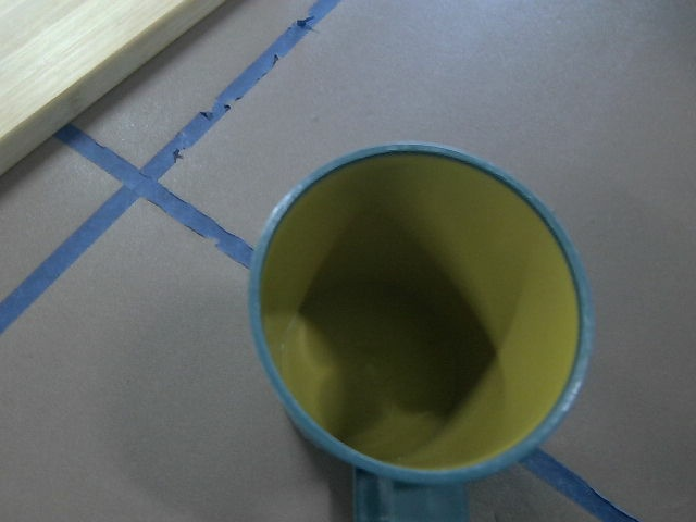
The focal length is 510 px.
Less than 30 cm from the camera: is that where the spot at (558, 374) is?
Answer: yes
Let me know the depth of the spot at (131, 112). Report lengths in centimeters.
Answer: Depth: 24.3 cm.
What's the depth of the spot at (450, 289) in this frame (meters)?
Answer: Looks like 0.188 m.
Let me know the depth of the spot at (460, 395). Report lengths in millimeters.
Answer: Estimated at 193 mm.
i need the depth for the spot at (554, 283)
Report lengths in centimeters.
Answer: Approximately 13.7 cm.
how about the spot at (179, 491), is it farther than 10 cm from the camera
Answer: yes
